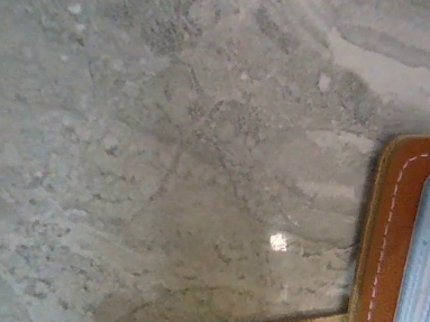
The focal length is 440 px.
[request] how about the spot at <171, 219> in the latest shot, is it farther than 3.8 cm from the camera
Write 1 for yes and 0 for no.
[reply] 1
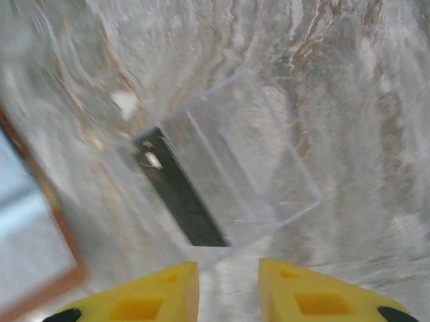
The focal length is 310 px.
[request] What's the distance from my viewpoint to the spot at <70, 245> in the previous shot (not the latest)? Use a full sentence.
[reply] The spot at <70, 245> in the previous shot (not the latest) sits 7.4 cm from the camera.
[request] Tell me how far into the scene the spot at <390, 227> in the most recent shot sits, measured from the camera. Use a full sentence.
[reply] The camera sees the spot at <390, 227> in the most recent shot at a depth of 29.4 cm.
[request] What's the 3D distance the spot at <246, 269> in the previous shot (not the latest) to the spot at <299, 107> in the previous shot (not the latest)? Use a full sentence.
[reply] The actual distance between the spot at <246, 269> in the previous shot (not the latest) and the spot at <299, 107> in the previous shot (not the latest) is close to 3.3 cm.
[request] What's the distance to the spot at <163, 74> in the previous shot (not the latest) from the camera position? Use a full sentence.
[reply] The camera's distance to the spot at <163, 74> in the previous shot (not the latest) comes out to 7.0 cm.
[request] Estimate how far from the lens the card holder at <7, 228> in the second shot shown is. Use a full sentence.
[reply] From where the picture was taken, the card holder at <7, 228> in the second shot shown is about 21.8 cm away.
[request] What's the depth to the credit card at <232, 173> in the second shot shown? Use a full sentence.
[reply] The depth of the credit card at <232, 173> in the second shot shown is 26.1 cm.
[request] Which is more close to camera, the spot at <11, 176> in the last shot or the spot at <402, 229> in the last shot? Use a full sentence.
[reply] Of the spot at <11, 176> in the last shot and the spot at <402, 229> in the last shot, the one in front from the camera's view is the spot at <11, 176> in the last shot.
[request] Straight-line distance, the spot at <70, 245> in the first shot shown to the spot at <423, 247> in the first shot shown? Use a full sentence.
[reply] The spot at <70, 245> in the first shot shown and the spot at <423, 247> in the first shot shown sit about 6.8 cm from each other.
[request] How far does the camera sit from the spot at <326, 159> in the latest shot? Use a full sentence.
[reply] In camera coordinates, the spot at <326, 159> in the latest shot has a depth of 27.8 cm.
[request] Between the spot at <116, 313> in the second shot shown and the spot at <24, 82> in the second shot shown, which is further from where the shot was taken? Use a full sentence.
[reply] Of the spot at <24, 82> in the second shot shown and the spot at <116, 313> in the second shot shown, the camera is farther from the spot at <24, 82> in the second shot shown.
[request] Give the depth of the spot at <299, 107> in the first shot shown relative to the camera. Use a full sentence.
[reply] The scene depth at the spot at <299, 107> in the first shot shown is 7.7 cm.
